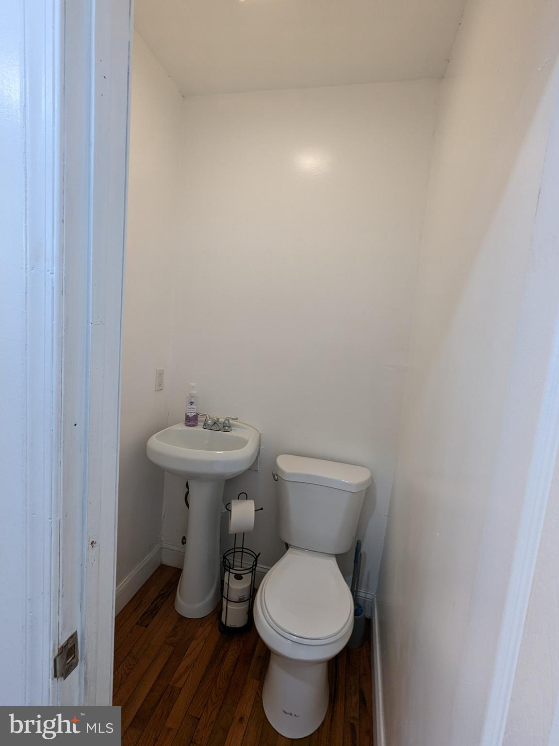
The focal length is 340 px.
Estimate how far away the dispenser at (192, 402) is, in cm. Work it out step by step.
Opposite edges: (192, 383), (190, 427)
Actual size ≈ 21.9 cm
Size in the image = sqrt((192 - 190)^2 + (427 - 383)^2) = 44 px
Distance = focal length * actual size / size in the image = 340 * 21.9 / 44 = 169.2 cm
